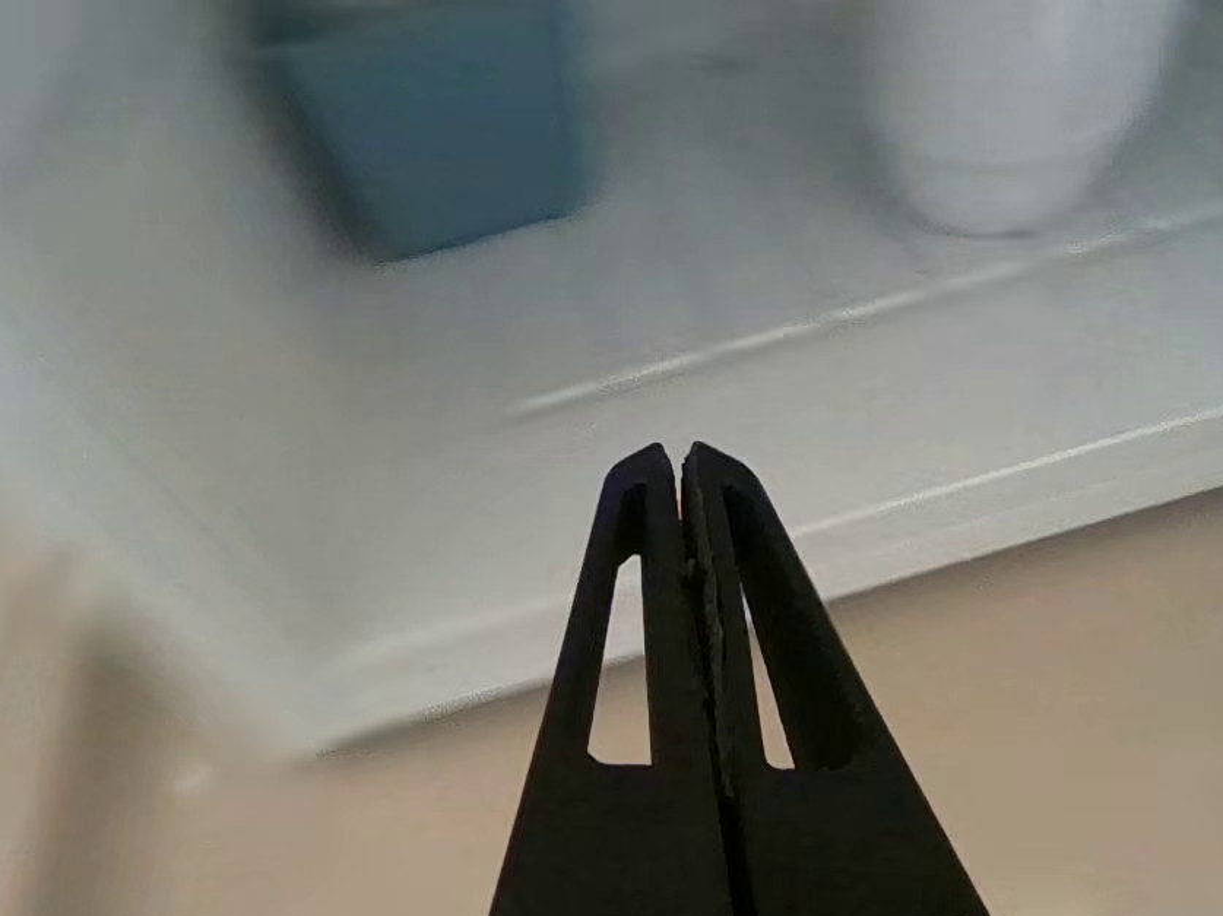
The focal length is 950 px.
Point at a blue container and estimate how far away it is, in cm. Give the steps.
Position in the image: (430, 92)
Endpoints: (308, 132), (576, 110)
Apparent span = √((576 - 308)² + (132 - 110)²) = 269 px
Real span ≈ 7.7 cm
Depth = focal length · real span / apparent span = 950 · 7.7 / 269 = 27.2 cm
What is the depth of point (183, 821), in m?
0.275
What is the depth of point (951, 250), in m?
0.270
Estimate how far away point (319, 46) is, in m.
0.250
